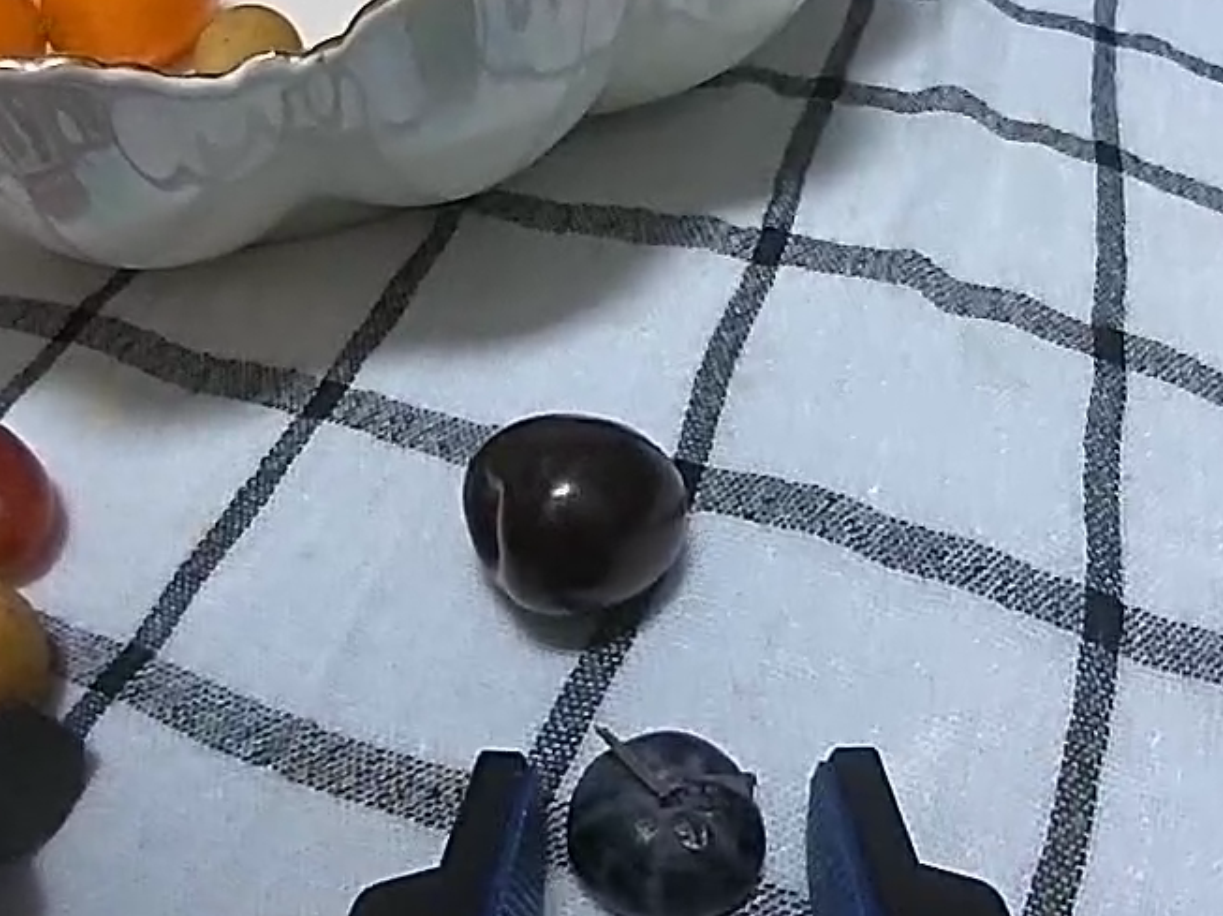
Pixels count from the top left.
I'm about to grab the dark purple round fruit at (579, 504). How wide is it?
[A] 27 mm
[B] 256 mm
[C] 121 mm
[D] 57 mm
A

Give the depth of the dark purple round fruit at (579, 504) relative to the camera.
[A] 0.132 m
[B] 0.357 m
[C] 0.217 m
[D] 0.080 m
A

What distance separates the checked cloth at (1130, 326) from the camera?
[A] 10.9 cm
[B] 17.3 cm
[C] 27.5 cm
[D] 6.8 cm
B

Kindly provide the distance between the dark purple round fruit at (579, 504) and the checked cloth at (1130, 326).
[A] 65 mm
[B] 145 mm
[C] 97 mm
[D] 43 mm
C

